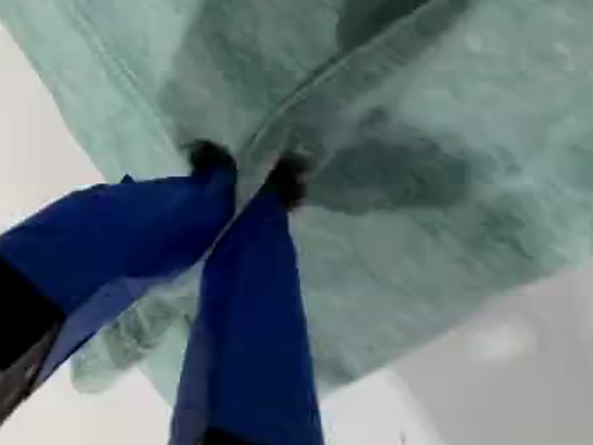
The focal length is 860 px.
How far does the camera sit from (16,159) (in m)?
0.202

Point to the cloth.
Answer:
[505, 29]

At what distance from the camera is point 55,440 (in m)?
0.243

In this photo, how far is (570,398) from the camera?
15.6 centimetres

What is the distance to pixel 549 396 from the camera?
158 millimetres
